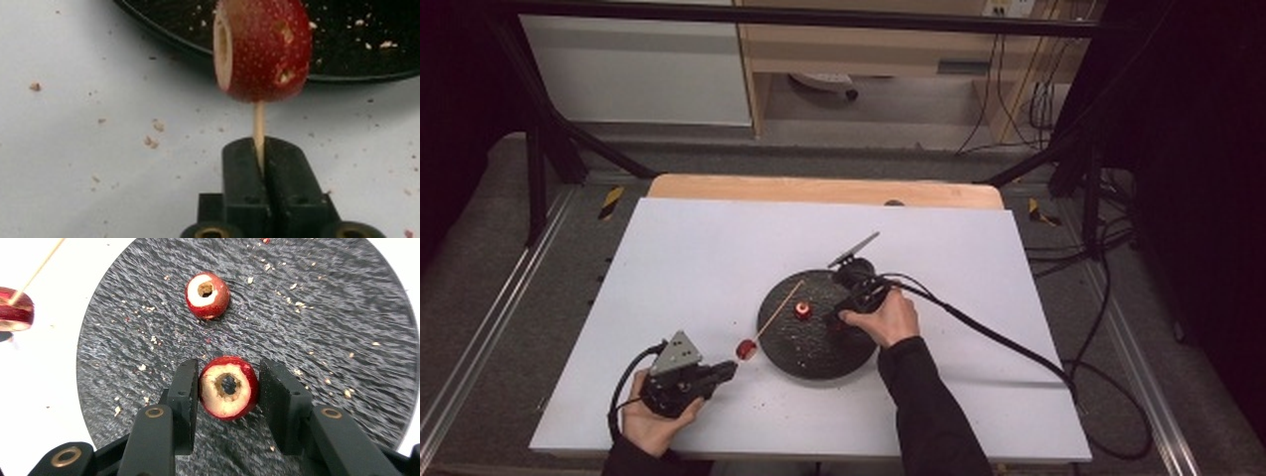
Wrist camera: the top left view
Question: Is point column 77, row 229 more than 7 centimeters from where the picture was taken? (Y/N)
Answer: Y

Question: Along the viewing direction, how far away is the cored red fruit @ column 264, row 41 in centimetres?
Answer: 8.0 centimeters

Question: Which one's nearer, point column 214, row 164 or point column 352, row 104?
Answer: point column 214, row 164

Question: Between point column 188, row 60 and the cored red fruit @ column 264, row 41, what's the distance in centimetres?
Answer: 10.7 centimeters

